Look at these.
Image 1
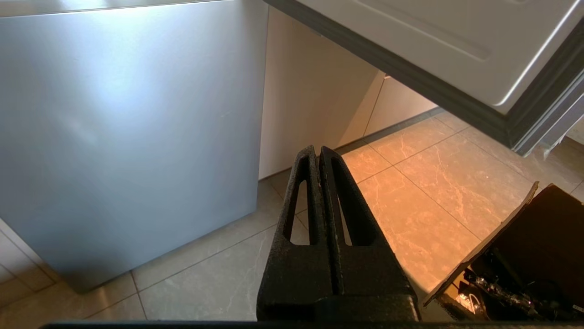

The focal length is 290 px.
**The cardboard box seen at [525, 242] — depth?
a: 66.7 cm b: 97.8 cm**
b

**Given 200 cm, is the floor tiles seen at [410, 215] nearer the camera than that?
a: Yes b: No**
a

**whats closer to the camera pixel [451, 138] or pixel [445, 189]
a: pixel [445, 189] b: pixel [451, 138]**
a

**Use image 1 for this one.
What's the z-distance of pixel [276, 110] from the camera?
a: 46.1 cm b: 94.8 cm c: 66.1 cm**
b

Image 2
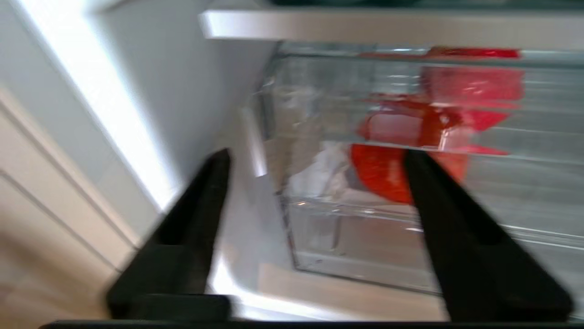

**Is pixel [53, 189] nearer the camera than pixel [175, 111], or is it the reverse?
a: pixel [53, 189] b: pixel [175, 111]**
b

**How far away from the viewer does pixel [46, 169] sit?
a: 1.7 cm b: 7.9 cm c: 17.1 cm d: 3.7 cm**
c

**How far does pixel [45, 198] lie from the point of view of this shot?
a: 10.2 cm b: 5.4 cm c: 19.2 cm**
c

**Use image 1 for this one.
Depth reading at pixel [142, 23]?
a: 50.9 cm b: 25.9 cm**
a

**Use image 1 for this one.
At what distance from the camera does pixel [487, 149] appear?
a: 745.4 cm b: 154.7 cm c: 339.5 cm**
b

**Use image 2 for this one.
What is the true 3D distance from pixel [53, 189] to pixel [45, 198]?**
1.6 cm.

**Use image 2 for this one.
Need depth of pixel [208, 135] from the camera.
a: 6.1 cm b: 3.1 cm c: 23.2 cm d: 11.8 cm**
d

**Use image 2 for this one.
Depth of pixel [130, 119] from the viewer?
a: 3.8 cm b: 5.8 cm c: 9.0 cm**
c

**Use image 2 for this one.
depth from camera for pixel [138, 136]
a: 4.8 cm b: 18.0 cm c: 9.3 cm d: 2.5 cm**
c

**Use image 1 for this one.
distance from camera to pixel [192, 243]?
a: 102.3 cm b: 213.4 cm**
a

